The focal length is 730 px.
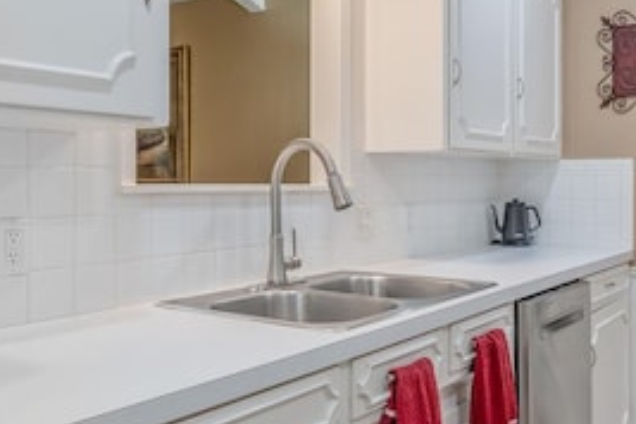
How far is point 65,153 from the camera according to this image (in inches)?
62.4

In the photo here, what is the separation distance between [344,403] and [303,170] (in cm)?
114

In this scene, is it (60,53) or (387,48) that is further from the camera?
(387,48)

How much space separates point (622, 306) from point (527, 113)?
953mm

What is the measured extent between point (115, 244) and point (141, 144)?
11.3 inches

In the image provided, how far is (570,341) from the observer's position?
244 centimetres

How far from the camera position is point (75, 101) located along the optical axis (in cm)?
127

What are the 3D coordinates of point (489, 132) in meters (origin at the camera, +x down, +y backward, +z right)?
(-0.30, -2.74, 0.65)

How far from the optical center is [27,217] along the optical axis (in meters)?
1.51

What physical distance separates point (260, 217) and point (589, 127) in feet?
6.62

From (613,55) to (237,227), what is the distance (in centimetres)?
223

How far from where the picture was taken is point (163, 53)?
56.5 inches

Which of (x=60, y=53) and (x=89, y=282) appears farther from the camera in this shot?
(x=89, y=282)

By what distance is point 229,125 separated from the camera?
2183 mm

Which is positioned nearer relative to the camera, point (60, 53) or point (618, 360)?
point (60, 53)

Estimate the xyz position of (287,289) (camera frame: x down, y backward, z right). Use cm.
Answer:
(21, -205, -8)

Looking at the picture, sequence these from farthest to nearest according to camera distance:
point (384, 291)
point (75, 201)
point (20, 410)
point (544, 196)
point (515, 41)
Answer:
point (544, 196) > point (515, 41) > point (384, 291) > point (75, 201) > point (20, 410)

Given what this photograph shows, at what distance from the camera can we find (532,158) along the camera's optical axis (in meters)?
3.26

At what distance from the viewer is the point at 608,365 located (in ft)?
9.85

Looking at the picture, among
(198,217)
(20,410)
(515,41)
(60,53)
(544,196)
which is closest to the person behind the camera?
(20,410)

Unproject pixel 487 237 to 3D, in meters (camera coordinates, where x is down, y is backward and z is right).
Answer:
(0.11, -3.43, 0.79)

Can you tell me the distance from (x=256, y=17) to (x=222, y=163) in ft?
1.68

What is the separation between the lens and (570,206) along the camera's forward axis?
3.49 m
